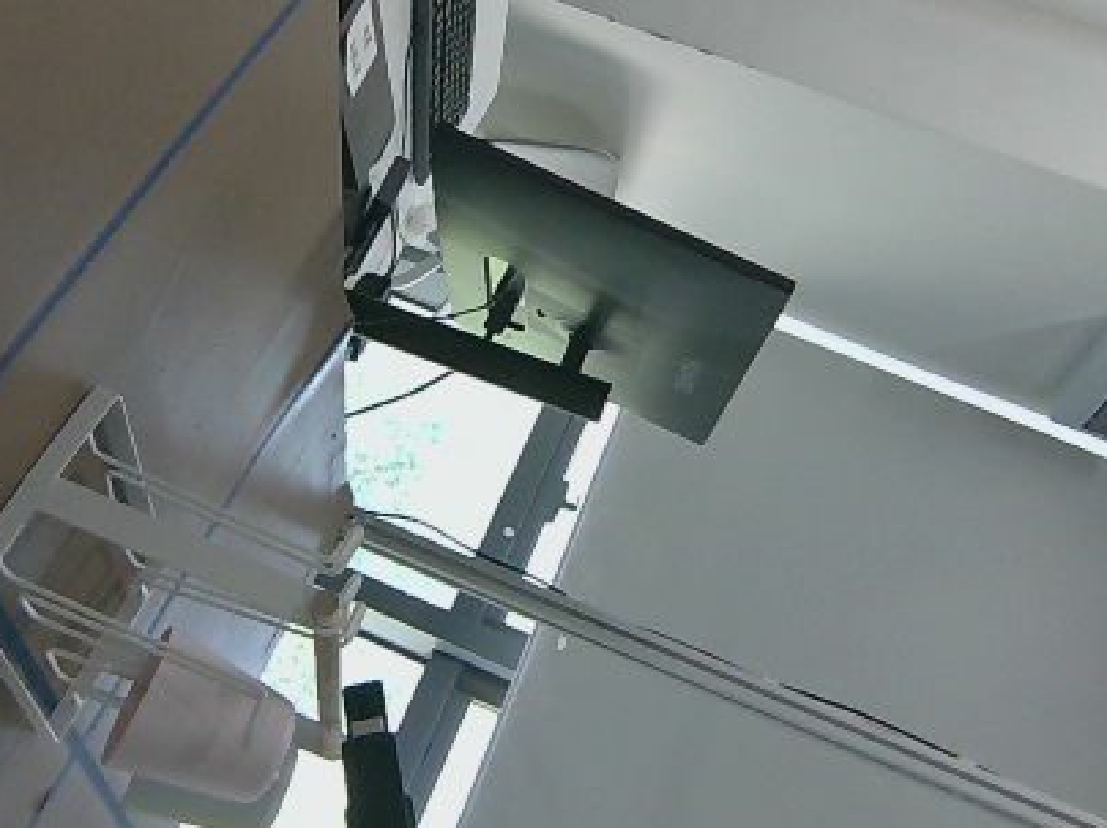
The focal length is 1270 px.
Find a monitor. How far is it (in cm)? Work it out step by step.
Location: (627, 301)
Edge pixels: (437, 219), (749, 364)
Size in pixels = sqrt((749 - 437)^2 + (364 - 219)^2) = 344 px
Physical size: about 31.3 cm
Depth = focal length * physical size / size in pixels = 1270 * 31.3 / 344 = 115.6 cm
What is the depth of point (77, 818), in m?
0.910
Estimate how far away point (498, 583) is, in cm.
134.1
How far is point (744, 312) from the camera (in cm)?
104.7
